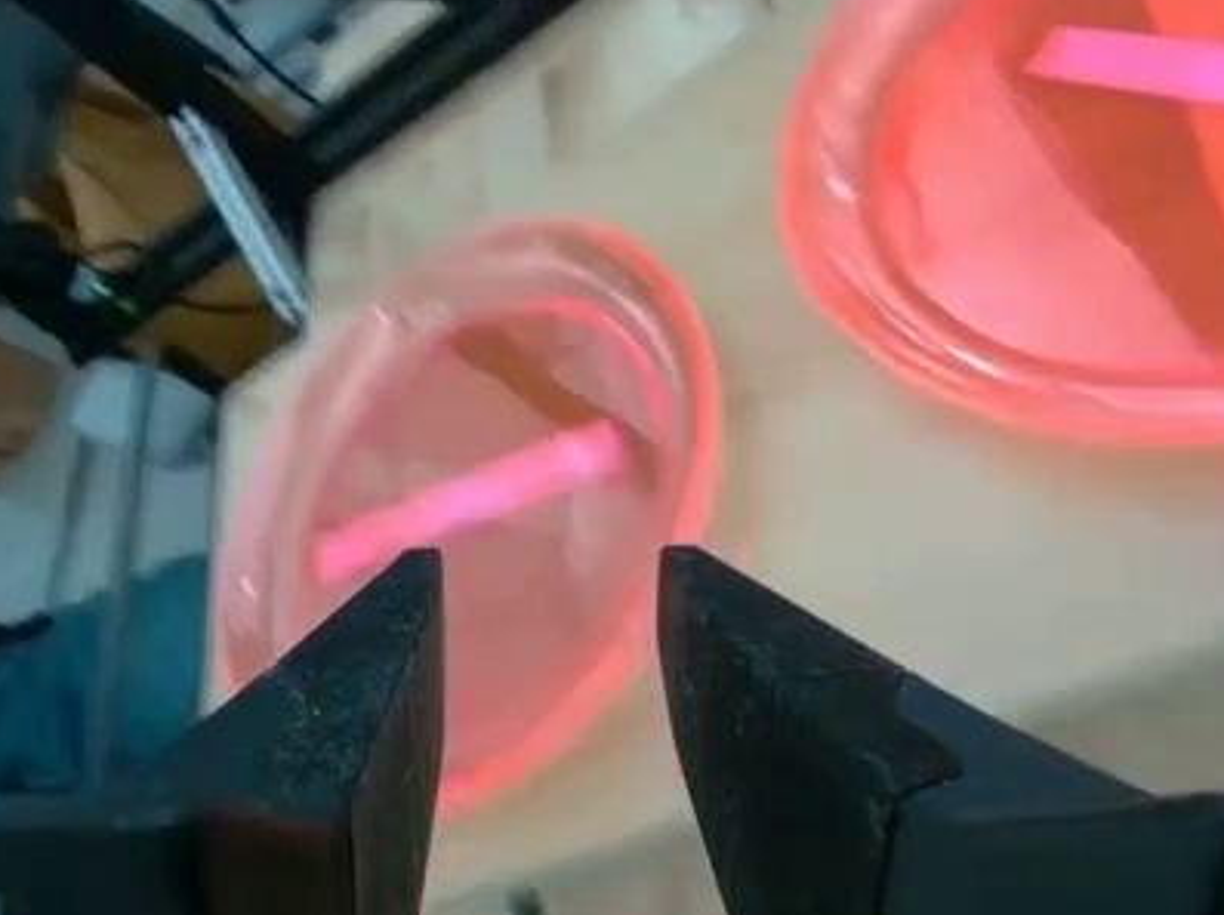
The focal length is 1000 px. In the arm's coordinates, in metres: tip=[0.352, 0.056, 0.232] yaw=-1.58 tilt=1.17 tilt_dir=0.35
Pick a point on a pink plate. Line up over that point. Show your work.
Pink plate: at (476, 531)
Where the gripper would land: (889, 797)
Gap right in the image ≈ -0.086 m
Gap up in the image ≈ 0.083 m
Image right, in the arm's axes = (cos(yaw), sin(yaw)) = (cos(-1.58), sin(-1.58)) = (-0.009, -1.000)
Image up, in the arm's axes = (-sin(yaw), cos(yaw)) = (1.000, -0.009)
Move = gap right × image right + gap up × image up = -0.086 × (-0.009, -1.000) + 0.083 × (1.000, -0.009) = (0.084, 0.085) m
Target = tip + move = (0.352, 0.056) + (0.084, 0.085) = (0.436, 0.141) m
Length of the move = √(0.084² + 0.085²) = 0.120 m
Lined up to begin with (within 0.02 m)? 0.120 ≥ 0.02, so no
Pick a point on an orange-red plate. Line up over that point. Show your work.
Orange-red plate: at (1157, 161)
Where the gripper would land: (889, 797)
Gap right in the image ≈ 0.081 m
Gap up in the image ≈ 0.104 m
Image right, in the arm's axes = (cos(yaw), sin(yaw)) = (cos(-1.58), sin(-1.58)) = (-0.009, -1.000)
Image up, in the arm's axes = (-sin(yaw), cos(yaw)) = (1.000, -0.009)
Move = gap right × image right + gap up × image up = 0.081 × (-0.009, -1.000) + 0.104 × (1.000, -0.009) = (0.103, -0.082) m
Target = tip + move = (0.352, 0.056) + (0.103, -0.082) = (0.455, -0.026) m
Length of the move = √(0.103² + (-0.082)²) = 0.132 m
Lined up to begin with (within 0.02 m)? 0.132 ≥ 0.02, so no
